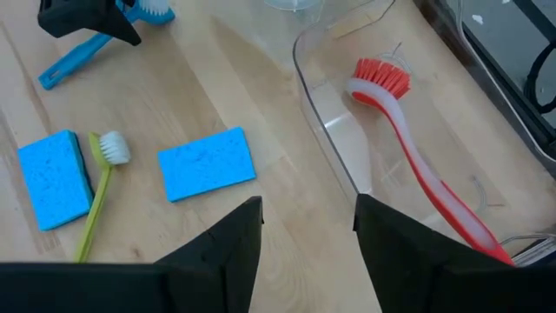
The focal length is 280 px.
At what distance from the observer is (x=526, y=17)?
0.349m

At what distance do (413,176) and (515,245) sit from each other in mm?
124

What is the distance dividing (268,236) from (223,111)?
161mm

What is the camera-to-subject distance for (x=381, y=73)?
31.0 centimetres

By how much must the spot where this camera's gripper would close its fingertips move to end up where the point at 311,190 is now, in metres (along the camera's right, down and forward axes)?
(0.027, 0.019, 0.216)

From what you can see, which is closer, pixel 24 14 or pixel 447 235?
pixel 447 235

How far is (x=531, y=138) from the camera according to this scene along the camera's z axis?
314mm

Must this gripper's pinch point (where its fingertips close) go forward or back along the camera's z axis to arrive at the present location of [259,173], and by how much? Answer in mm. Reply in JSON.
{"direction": "forward", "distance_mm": 224}

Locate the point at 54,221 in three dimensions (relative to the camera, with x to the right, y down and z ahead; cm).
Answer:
(-25.7, 7.2, 31.8)

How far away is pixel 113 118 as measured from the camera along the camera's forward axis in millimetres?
359

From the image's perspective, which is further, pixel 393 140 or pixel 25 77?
pixel 25 77

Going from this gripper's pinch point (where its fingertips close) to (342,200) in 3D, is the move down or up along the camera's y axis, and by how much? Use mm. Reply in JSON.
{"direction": "down", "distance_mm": 29}

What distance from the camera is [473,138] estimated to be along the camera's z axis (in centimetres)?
32.5

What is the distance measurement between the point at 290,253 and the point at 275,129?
0.145 meters

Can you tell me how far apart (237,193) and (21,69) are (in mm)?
352

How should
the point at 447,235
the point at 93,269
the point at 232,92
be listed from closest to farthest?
the point at 93,269, the point at 447,235, the point at 232,92

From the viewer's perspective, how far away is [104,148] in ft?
1.036

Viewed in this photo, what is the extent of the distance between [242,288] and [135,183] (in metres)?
0.312

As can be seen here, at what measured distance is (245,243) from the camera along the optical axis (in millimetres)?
75

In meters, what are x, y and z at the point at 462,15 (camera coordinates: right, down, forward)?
(0.234, -0.182, 0.352)

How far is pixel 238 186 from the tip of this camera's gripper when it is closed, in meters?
0.230

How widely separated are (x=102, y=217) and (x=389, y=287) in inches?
13.85

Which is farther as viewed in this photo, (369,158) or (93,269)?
(369,158)

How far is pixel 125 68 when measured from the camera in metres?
0.374

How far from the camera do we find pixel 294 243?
314mm

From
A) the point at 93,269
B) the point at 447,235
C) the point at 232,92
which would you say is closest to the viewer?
the point at 93,269

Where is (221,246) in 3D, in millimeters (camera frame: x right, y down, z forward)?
(-13, 20, 65)
